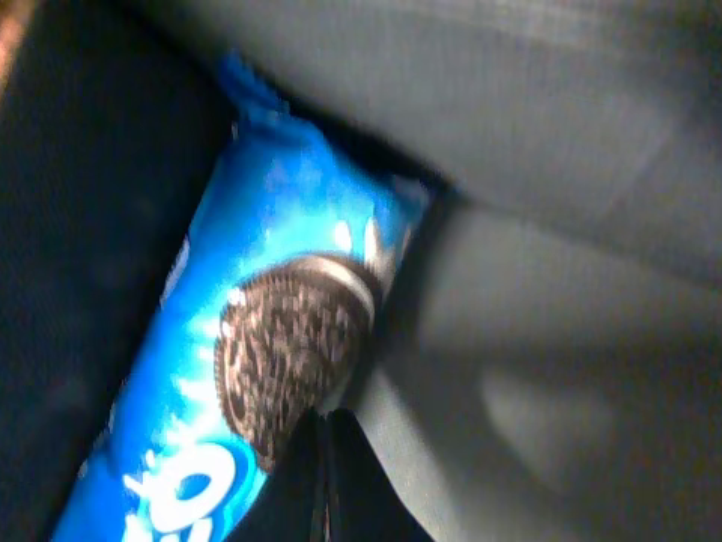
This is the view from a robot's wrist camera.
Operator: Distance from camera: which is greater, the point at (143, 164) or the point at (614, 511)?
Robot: the point at (614, 511)
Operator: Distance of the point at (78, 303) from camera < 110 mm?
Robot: yep
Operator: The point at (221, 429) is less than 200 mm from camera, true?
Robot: yep
